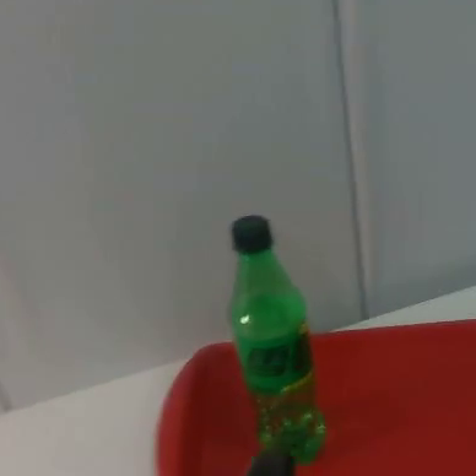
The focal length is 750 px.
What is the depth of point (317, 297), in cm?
83.0
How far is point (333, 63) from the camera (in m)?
0.682
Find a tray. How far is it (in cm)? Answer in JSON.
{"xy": [445, 416], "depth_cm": 69.8}
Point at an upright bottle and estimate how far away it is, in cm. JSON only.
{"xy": [271, 342], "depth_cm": 57.5}
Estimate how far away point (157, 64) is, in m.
0.624
